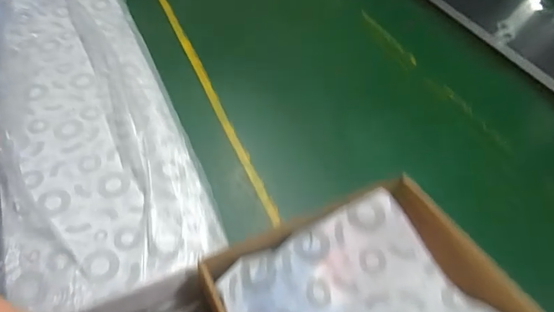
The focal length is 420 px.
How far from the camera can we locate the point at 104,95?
2.360 feet

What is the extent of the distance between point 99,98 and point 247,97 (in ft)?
2.118

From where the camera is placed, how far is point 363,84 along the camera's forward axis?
1.107 m

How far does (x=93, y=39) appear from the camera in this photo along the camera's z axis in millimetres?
831

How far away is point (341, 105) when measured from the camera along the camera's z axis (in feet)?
3.737

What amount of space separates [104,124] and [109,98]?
6.0 centimetres

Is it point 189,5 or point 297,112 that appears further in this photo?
point 189,5

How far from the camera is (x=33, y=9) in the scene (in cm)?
87.5

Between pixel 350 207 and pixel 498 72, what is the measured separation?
638 millimetres

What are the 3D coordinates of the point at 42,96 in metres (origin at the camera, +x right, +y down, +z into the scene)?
(-0.421, -0.106, 0.702)

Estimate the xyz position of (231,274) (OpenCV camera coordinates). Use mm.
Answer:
(-58, 144, 519)

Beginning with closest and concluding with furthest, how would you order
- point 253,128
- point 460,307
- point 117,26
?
point 460,307
point 117,26
point 253,128

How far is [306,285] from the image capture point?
54.2cm

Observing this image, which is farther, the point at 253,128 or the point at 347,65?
the point at 253,128

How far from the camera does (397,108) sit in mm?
1072

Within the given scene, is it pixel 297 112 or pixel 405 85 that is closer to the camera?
pixel 405 85

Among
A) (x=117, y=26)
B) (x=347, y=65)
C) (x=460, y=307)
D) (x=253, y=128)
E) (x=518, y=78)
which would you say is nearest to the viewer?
(x=460, y=307)

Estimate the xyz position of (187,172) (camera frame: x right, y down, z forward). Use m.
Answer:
(-0.140, 0.026, 0.643)

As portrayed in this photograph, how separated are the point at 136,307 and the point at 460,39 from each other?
96.1 centimetres

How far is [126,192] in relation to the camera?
0.600 m

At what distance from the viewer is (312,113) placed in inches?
46.00

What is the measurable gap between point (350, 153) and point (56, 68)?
722mm

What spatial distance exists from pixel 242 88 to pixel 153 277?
2.959ft
